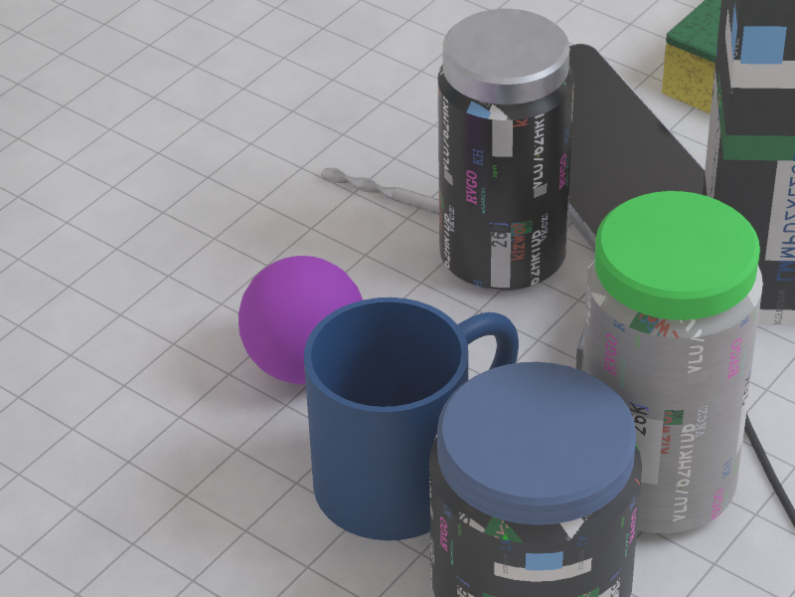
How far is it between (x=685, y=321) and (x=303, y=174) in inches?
12.69

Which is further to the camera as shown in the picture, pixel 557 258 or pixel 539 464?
pixel 557 258

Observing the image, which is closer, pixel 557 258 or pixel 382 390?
pixel 382 390

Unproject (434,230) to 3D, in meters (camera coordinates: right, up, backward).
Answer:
(0.019, 0.034, -1.054)

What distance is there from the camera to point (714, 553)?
895 mm

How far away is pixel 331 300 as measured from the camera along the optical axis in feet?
3.086

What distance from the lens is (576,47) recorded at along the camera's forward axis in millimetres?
1151

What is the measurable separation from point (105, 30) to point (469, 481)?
1.585ft

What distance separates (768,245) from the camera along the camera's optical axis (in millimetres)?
964

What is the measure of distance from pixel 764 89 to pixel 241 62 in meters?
0.357

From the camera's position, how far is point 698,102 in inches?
43.97

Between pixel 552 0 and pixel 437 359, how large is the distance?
0.355 meters

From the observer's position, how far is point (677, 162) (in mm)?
1076

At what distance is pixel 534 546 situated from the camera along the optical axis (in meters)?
0.805

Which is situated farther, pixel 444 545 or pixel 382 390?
pixel 382 390

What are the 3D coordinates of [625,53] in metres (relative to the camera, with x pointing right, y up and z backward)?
(0.126, 0.135, -1.160)

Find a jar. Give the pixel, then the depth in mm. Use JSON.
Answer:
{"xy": [677, 345], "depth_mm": 822}

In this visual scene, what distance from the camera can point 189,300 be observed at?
102.0 centimetres
